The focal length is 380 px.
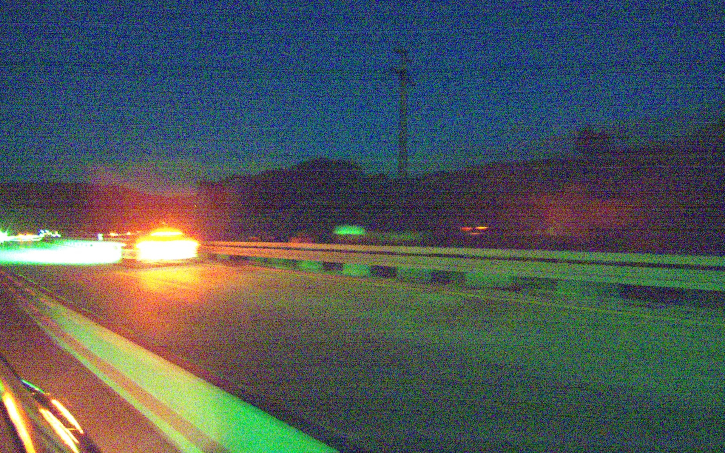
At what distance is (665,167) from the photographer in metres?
63.2

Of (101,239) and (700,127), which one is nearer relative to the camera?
(101,239)

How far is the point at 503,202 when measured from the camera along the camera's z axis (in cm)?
7526

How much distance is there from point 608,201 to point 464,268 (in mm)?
66930

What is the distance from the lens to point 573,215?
6344cm

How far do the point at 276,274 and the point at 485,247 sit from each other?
642cm

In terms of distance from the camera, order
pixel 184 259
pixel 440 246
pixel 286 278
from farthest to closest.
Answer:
pixel 184 259, pixel 286 278, pixel 440 246

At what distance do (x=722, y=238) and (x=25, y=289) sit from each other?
63862mm

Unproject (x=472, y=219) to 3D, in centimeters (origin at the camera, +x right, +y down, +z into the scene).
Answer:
(2311, -121, 7551)

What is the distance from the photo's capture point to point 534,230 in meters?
62.1

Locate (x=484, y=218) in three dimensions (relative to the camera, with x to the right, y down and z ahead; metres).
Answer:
(24.78, -1.20, 73.13)

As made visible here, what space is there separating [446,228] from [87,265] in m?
65.0

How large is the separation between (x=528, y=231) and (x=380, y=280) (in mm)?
59528

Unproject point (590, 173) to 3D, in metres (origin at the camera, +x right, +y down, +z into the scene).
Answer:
(43.85, -9.37, 70.64)

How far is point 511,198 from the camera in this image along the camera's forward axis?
7506 centimetres

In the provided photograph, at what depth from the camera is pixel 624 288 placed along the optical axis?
828cm

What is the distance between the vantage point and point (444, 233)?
72714 mm

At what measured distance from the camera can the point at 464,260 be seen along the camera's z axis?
8.58m

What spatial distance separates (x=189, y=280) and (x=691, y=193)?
71.3 meters

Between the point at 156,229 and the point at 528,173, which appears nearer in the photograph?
the point at 156,229

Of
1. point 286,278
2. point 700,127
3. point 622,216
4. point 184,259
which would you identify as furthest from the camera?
point 700,127

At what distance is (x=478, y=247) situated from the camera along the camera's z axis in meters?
8.60

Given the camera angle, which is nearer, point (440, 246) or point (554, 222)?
point (440, 246)
